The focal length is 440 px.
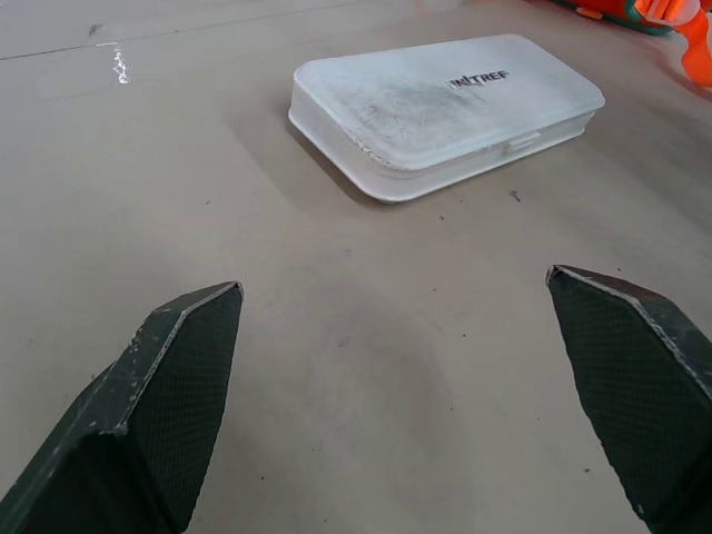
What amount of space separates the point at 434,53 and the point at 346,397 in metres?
0.201

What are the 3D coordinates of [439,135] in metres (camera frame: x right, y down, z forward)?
(0.037, -0.060, 0.196)

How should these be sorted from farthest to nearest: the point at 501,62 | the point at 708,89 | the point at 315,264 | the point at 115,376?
the point at 708,89
the point at 501,62
the point at 315,264
the point at 115,376

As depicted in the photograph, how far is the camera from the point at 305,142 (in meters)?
0.224

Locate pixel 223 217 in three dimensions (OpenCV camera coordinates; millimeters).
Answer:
(-55, -21, 181)

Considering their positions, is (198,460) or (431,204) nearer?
(198,460)

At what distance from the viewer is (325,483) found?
12.3 centimetres

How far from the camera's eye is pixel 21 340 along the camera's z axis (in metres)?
0.131

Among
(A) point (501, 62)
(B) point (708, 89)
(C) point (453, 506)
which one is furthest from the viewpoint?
(B) point (708, 89)

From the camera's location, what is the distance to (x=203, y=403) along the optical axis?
0.076 m

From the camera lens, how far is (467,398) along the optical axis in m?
0.145

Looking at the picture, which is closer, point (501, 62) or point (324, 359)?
point (324, 359)

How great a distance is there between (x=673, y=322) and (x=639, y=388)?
1.2cm

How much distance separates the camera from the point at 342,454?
0.130 metres

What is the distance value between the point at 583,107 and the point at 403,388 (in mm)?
202

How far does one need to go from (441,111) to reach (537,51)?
0.126m

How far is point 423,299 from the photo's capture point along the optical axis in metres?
0.171

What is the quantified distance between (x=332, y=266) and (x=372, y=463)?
2.95 inches

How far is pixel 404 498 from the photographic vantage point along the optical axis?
12.4cm

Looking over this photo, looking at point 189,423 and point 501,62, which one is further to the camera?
point 501,62

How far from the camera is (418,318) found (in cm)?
16.4

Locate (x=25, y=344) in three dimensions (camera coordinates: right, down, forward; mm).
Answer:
(-100, 23, 130)

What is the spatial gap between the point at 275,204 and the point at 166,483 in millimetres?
142
